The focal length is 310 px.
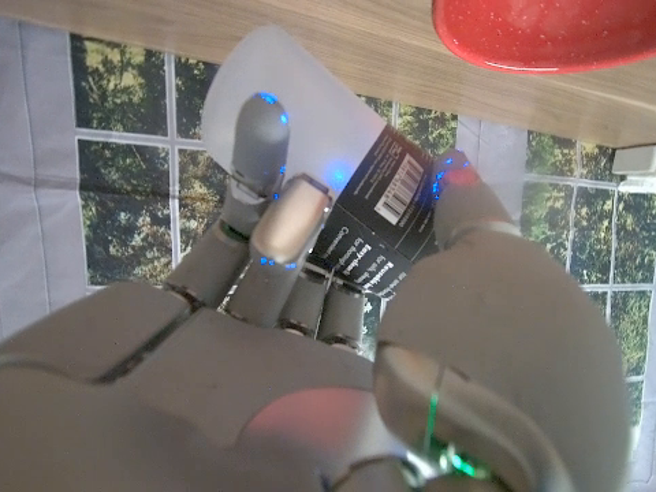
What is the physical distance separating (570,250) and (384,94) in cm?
48.1

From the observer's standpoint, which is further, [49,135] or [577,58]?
[49,135]

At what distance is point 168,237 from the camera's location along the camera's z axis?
46.2cm

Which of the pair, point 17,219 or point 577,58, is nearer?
point 577,58

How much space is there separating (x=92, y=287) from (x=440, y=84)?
552 mm

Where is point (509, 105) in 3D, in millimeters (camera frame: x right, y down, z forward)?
(270, -192, 448)

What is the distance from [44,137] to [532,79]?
62.0cm

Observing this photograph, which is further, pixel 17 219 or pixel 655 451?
pixel 655 451

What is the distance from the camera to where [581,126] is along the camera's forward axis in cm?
49.9

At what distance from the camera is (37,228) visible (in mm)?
436

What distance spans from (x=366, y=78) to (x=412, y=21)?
0.14m

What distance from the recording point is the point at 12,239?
0.43m

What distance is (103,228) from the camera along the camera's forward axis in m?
0.45

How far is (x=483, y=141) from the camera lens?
1.742 ft

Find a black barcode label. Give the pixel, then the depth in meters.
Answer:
[376, 220], 0.113 meters

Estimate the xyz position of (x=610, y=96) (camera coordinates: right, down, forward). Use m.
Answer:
(0.361, -0.176, 0.378)

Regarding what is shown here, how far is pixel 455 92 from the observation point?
0.43 meters

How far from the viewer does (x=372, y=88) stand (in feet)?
1.48
